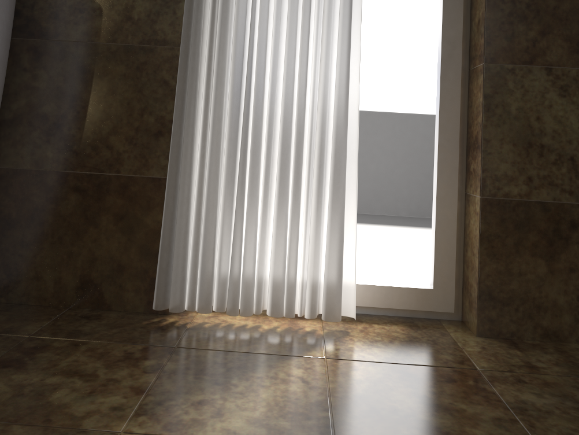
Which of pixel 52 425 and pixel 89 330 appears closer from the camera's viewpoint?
pixel 52 425

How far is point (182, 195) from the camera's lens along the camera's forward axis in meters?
1.30

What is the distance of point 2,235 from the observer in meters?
1.39

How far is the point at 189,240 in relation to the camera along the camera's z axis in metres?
1.36

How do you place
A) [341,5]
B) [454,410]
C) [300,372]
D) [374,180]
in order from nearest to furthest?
[454,410] < [300,372] < [341,5] < [374,180]

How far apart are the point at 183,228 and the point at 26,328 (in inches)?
16.4

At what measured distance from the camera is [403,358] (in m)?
1.22

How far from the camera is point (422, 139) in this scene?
152 inches

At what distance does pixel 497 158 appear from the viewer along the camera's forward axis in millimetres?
1324

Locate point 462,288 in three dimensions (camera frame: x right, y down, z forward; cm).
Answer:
(49, 19, 150)

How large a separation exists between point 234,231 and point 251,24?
0.54 metres

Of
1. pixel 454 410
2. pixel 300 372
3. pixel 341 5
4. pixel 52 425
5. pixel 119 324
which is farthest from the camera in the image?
pixel 119 324

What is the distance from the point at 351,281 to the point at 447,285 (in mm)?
300

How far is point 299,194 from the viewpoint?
1.31m

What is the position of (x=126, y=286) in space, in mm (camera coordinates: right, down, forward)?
(-433, 175, 1397)

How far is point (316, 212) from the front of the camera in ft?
4.30

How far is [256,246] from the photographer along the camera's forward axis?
4.49ft

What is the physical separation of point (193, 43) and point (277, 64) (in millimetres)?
226

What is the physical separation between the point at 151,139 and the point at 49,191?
308mm

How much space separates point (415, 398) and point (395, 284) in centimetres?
49

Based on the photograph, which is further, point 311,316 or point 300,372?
point 311,316

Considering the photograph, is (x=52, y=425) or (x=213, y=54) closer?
(x=52, y=425)

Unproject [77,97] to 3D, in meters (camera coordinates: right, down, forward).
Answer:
(-0.58, -0.32, 1.33)
